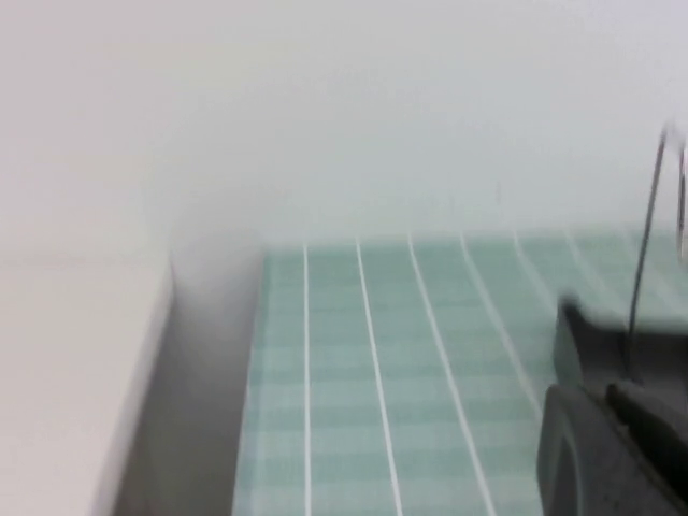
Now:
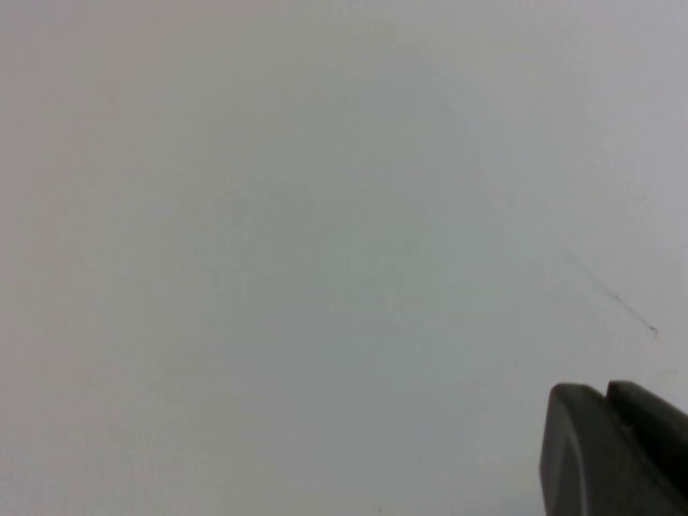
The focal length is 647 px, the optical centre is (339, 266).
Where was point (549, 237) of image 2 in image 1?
out of view
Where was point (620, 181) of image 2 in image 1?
out of view
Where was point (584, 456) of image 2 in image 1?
on the gripper
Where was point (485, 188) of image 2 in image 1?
out of view
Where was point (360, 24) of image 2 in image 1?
out of view
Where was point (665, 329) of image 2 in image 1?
out of view
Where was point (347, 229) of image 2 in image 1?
out of view
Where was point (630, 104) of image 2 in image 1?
out of view
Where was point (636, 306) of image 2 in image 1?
out of view
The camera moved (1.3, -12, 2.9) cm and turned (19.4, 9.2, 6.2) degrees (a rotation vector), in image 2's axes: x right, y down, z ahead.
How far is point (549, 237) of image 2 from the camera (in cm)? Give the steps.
In image 1: out of view, so can't triangulate
Estimated depth ≈ 57.6 cm
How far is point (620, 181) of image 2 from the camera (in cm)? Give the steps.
In image 1: out of view, so can't triangulate
Estimated depth ≈ 57.9 cm
